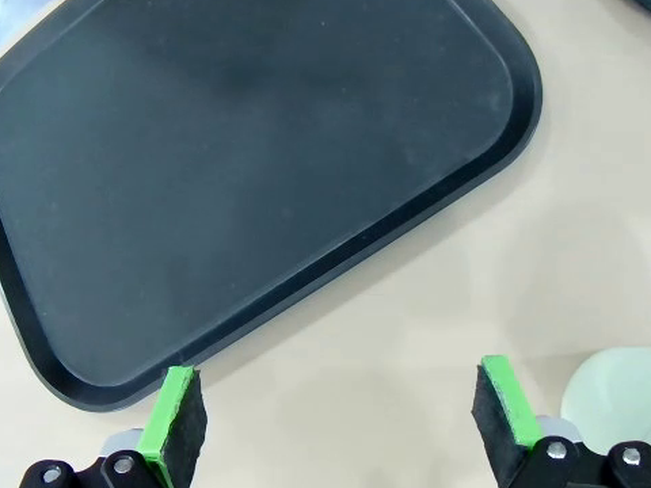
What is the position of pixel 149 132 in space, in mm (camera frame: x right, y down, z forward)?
(-105, -66, 276)

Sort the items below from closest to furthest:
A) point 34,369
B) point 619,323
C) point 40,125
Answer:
point 619,323
point 34,369
point 40,125

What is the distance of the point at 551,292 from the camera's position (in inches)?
9.37

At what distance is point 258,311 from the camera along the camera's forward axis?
25.2cm

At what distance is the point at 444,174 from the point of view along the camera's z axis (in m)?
0.249

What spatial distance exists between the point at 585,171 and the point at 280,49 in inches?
7.36

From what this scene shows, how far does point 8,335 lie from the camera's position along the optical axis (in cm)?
27.9

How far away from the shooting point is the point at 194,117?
273 mm

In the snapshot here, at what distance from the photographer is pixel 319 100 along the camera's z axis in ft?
0.864

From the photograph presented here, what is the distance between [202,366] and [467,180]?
0.171m

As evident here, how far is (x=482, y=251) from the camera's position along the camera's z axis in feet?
0.805

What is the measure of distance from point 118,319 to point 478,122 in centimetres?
23.0

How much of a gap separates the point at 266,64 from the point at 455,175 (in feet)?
0.409

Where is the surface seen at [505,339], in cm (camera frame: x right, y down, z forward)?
(9.2, 5.0, 23.9)

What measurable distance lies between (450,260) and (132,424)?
203 mm

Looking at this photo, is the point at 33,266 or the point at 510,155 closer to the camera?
the point at 510,155

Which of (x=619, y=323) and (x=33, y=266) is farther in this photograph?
(x=33, y=266)

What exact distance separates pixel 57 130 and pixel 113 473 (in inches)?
10.61

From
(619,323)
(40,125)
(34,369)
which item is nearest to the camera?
(619,323)

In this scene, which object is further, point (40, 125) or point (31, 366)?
point (40, 125)

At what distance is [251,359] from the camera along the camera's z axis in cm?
25.5

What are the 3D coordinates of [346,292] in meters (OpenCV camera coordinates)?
(0.011, 0.025, 0.253)

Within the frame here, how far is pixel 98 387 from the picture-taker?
26.3cm
